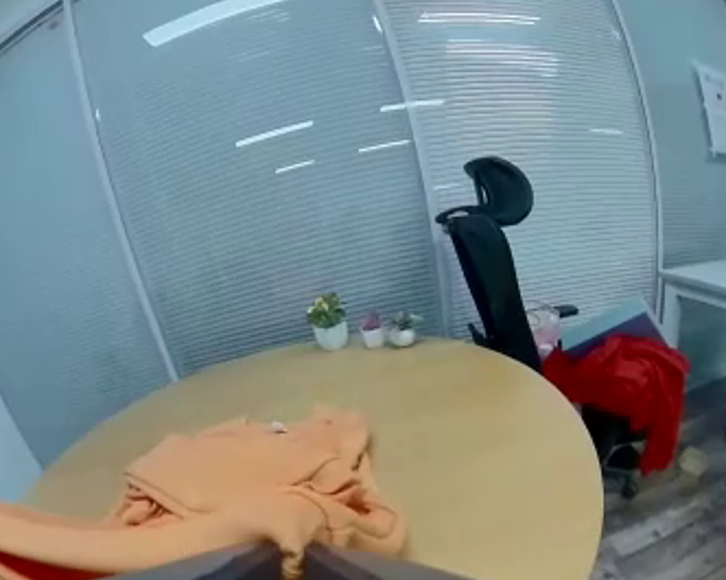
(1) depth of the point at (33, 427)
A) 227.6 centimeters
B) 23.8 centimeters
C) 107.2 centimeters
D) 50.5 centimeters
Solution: C) 107.2 centimeters
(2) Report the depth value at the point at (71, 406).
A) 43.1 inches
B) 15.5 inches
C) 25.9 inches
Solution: A) 43.1 inches
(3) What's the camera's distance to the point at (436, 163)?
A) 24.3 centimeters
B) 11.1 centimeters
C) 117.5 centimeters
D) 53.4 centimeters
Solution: C) 117.5 centimeters
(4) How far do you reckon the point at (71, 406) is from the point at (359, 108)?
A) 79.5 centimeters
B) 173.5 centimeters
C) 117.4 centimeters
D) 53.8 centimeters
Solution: B) 173.5 centimeters
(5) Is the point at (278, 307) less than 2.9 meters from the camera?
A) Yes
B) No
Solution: A) Yes
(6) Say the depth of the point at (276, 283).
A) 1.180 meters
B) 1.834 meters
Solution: A) 1.180 meters
